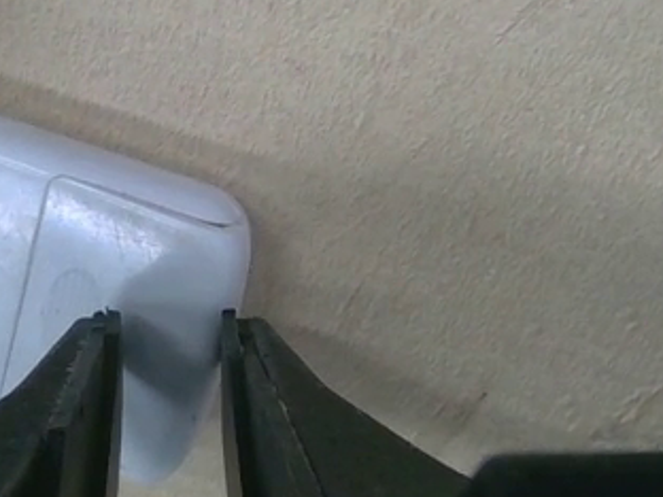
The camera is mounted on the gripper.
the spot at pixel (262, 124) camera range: 16.0cm
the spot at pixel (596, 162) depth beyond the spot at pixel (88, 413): 5.2cm
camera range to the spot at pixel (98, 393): 11.6cm
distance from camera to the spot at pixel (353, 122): 15.8cm
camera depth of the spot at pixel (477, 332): 16.8cm
